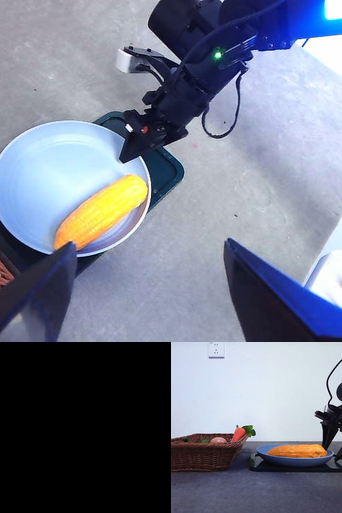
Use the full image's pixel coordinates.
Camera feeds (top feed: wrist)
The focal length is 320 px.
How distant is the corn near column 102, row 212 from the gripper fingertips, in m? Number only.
0.28
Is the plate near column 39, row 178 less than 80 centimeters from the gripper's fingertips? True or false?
true
